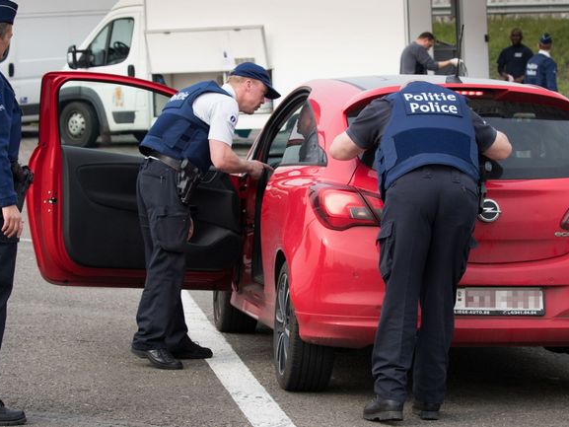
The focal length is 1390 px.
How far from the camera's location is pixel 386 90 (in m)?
6.39

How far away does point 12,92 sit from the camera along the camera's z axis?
573cm

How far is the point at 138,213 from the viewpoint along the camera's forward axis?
24.5 ft

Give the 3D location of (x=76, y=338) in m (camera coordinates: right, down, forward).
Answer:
(-1.20, 0.72, 8.01)

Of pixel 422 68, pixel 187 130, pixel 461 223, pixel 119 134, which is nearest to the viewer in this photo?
pixel 461 223

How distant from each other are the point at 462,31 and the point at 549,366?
194 cm

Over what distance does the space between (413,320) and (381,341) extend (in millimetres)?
164

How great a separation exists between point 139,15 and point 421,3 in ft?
14.7

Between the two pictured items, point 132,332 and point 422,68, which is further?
point 422,68

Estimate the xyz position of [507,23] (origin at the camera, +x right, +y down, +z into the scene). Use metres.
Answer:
(5.87, -5.02, 36.52)

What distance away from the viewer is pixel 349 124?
21.2 feet

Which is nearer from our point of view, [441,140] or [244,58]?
[441,140]

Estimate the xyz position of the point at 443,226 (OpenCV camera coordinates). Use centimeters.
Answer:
(66, 5, 581)

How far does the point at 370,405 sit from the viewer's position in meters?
5.89

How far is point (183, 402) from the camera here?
633cm

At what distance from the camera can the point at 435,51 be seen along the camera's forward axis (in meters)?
22.0

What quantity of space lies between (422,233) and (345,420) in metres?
0.88

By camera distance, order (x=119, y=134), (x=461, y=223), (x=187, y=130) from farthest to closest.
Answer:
1. (x=119, y=134)
2. (x=187, y=130)
3. (x=461, y=223)

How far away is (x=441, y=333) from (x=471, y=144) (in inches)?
32.0

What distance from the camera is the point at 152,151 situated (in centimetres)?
723

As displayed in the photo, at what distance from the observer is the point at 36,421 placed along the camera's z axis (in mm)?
5881

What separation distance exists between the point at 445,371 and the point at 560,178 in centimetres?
105

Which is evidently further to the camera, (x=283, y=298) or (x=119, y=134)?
(x=119, y=134)
